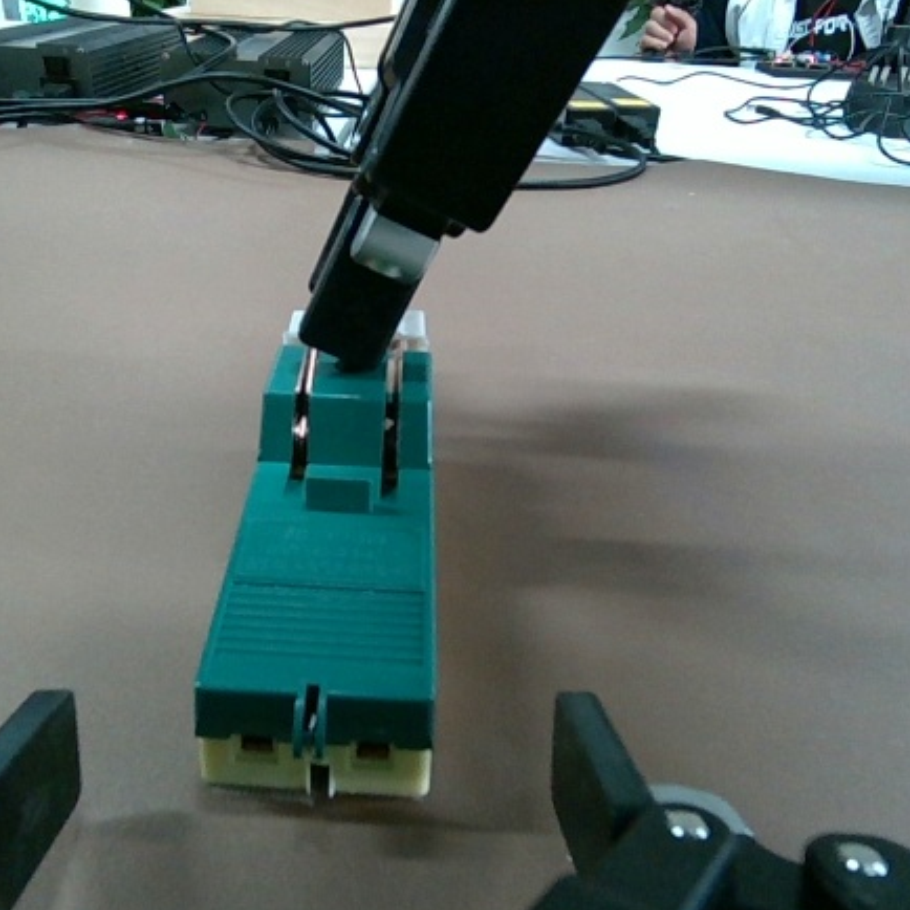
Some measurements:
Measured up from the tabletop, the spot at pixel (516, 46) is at 12.4 centimetres.
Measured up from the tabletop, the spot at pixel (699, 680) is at 0.0 centimetres.
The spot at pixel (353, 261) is 7.8 centimetres above the tabletop.
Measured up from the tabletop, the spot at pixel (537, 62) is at 12.2 centimetres.
